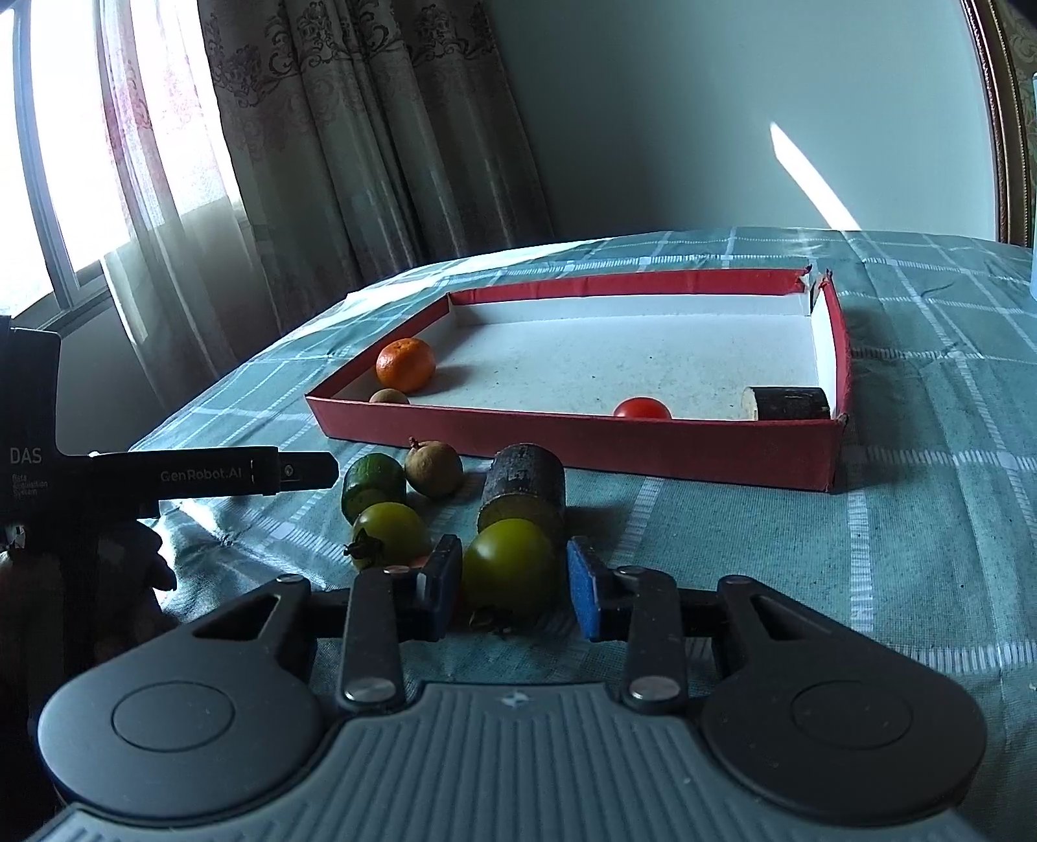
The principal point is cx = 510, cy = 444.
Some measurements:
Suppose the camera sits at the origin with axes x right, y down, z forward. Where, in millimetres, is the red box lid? (31, -1, 211)
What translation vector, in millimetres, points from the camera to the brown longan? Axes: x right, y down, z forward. (-38, 17, 231)
